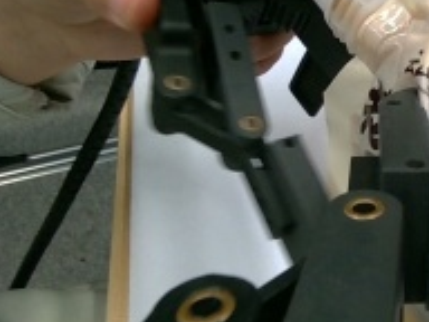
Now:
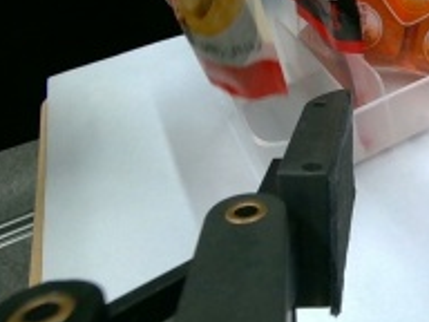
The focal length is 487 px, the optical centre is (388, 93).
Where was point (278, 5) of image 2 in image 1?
hidden
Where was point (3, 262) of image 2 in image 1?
[38, 192]
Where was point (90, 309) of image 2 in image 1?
on the gripper
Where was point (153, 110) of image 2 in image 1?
hidden
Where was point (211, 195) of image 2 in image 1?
hidden
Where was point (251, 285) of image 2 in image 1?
on the gripper
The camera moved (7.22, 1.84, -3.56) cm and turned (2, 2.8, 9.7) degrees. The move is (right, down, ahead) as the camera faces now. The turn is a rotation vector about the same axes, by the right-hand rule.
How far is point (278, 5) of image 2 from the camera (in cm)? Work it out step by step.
Match in image 1: hidden, so can't triangulate
Depth ~ 38.0 cm
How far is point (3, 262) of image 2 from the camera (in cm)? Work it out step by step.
Match in image 1: (38, 192)
Lens distortion: too large to triangulate
Depth ~ 115.4 cm
